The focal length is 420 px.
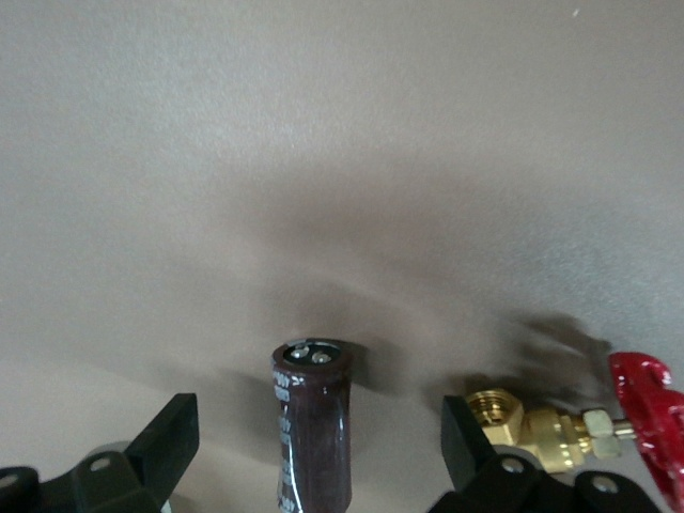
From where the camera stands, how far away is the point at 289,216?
0.16 metres

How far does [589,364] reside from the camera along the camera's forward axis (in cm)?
16.4

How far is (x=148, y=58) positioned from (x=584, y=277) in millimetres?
180

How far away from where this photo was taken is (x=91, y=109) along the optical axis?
150 millimetres

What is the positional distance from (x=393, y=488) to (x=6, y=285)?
18.1 centimetres

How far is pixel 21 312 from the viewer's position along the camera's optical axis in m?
0.17

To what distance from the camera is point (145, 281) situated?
0.16 metres

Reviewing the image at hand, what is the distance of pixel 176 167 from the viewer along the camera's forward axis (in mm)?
154

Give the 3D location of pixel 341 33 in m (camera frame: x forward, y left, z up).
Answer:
(0.143, 0.001, 0.079)

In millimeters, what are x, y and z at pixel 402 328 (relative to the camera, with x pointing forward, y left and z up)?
(164, -22, -27)

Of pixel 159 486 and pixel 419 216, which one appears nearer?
pixel 159 486

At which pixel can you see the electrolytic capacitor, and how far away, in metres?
(309, 423), 0.143 metres

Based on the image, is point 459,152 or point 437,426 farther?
point 437,426

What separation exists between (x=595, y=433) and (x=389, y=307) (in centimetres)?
8.3

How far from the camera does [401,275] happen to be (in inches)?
6.28

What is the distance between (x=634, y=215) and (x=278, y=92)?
0.454 feet

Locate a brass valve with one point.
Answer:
(533,428)

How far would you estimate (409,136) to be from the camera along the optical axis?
0.15m
